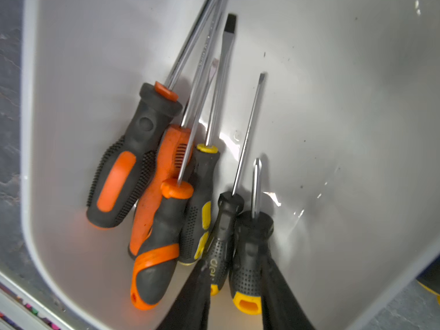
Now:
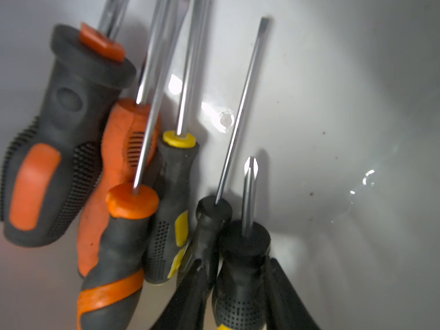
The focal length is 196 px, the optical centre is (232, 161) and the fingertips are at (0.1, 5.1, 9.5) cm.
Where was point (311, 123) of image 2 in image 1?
[296, 136]
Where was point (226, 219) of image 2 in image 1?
[239, 206]
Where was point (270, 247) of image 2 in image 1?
[273, 228]
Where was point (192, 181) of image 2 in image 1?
[214, 180]
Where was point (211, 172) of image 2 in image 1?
[227, 174]
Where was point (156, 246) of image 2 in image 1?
[188, 226]
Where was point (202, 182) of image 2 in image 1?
[221, 182]
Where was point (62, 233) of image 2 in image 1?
[122, 219]
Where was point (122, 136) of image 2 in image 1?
[172, 146]
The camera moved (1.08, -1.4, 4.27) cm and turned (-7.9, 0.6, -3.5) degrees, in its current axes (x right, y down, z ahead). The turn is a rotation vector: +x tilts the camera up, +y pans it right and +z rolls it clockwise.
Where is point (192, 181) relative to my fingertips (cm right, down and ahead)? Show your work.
Match in image 1: (214, 180)
Lens distortion: small, but non-square pixels can throw off triangulation
Estimated depth ≈ 10.8 cm
Right of the camera = (x - centre x) × depth / focal length = (192 - 232) × 10.8 / 196 = -2.2 cm
Down from the camera = (y - centre y) × depth / focal length = (181 - 161) × 10.8 / 196 = 1.1 cm
From the fingertips = (right, down, depth) - fingertips = (-2.2, 1.1, 10.8) - (0.1, 5.1, 9.5) = (-2.3, -4.0, 1.3) cm
Would the fingertips close on that exact spot? no
